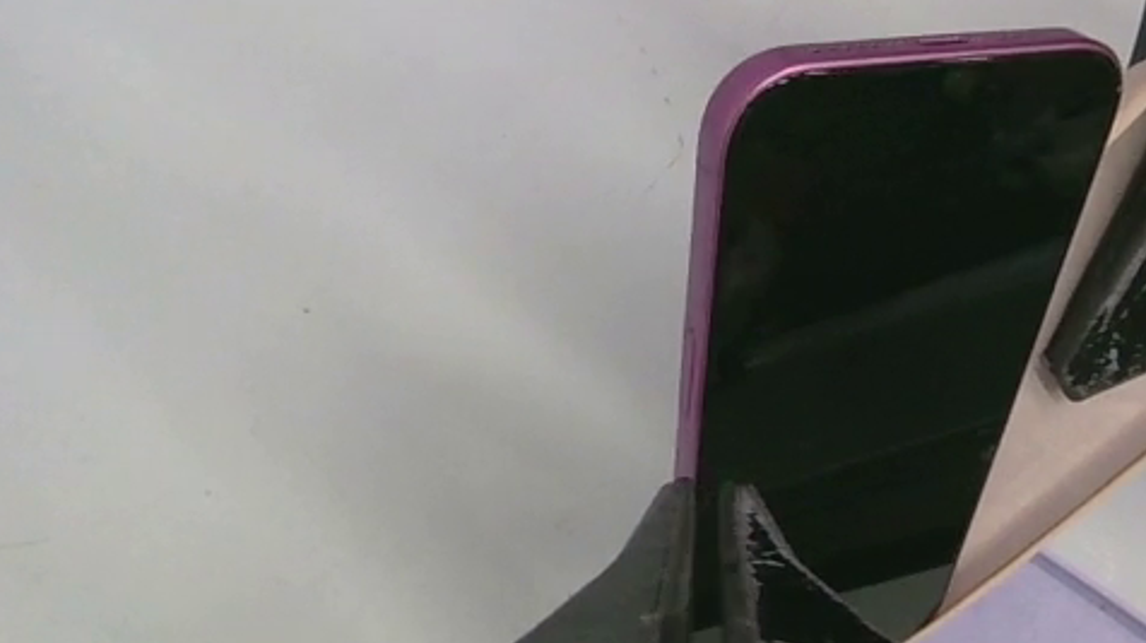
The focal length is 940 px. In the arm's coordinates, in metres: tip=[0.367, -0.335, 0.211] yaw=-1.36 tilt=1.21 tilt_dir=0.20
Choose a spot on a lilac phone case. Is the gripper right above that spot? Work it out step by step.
Lilac phone case: at (764, 71)
Going straight down, the gripper lands at: (695, 623)
Error right in the image ≈ 0.007 m
Error up in the image ≈ 0.048 m
Image right, in the arm's axes = (cos(yaw), sin(yaw)) = (cos(-1.36), sin(-1.36)) = (0.209, -0.978)
Image up, in the arm's axes = (-sin(yaw), cos(yaw)) = (0.978, 0.209)
Move = error right * image right + error up * image up = 0.007 * (0.209, -0.978) + 0.048 * (0.978, 0.209) = (0.048, 0.003) m
Target = tip + move = (0.367, -0.335) + (0.048, 0.003) = (0.415, -0.332) m
Length of the move = sqrt(0.048^2 + 0.003^2) = 0.048 m
Lined up (within 0.02 m)? 0.048 >= 0.02, so no
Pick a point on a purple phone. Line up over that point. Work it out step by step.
Purple phone: at (892, 186)
Going straight down, the gripper lands at: (695, 623)
Error right in the image ≈ 0.026 m
Error up in the image ≈ 0.041 m
Image right, in the arm's axes = (cos(yaw), sin(yaw)) = (cos(-1.36), sin(-1.36)) = (0.209, -0.978)
Image up, in the arm's axes = (-sin(yaw), cos(yaw)) = (0.978, 0.209)
Move = error right * image right + error up * image up = 0.026 * (0.209, -0.978) + 0.041 * (0.978, 0.209) = (0.046, -0.017) m
Target = tip + move = (0.367, -0.335) + (0.046, -0.017) = (0.413, -0.352) m
Length of the move = sqrt(0.046^2 + (-0.017)^2) = 0.049 m
Lined up to begin with (within 0.02 m)? 0.049 >= 0.02, so no
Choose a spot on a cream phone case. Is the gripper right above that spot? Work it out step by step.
Cream phone case: at (1062, 451)
Going straight down, the gripper lands at: (695, 623)
Error right in the image ≈ 0.080 m
Error up in the image ≈ 0.024 m
Image right, in the arm's axes = (cos(yaw), sin(yaw)) = (cos(-1.36), sin(-1.36)) = (0.209, -0.978)
Image up, in the arm's axes = (-sin(yaw), cos(yaw)) = (0.978, 0.209)
Move = error right * image right + error up * image up = 0.080 * (0.209, -0.978) + 0.024 * (0.978, 0.209) = (0.040, -0.073) m
Target = tip + move = (0.367, -0.335) + (0.040, -0.073) = (0.407, -0.408) m
Length of the move = sqrt(0.040^2 + (-0.073)^2) = 0.083 m
Lined up (within 0.02 m)? 0.083 >= 0.02, so no
